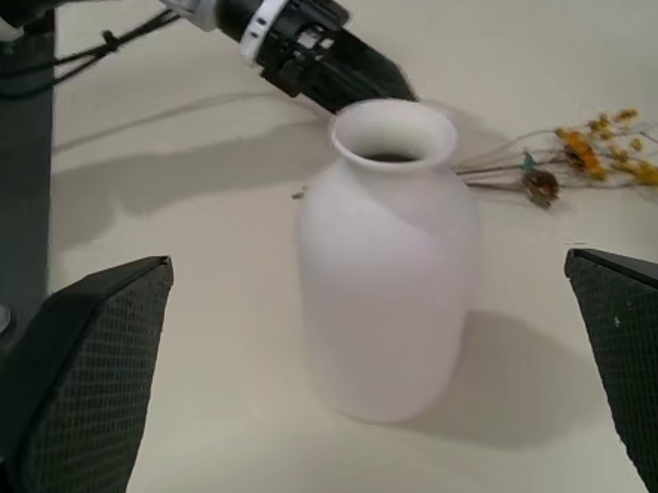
Who is nearer to the camera, pixel column 68, row 369 or pixel column 144, row 139? Pixel column 68, row 369
What's the distance to pixel column 386, row 274 from the camera position, in m? 0.203 meters
How far off is pixel column 328, row 178 from pixel column 286, row 135, in m? 0.228 meters
For this image, determine the depth of pixel column 286, row 135. Give it in m. 0.434 meters
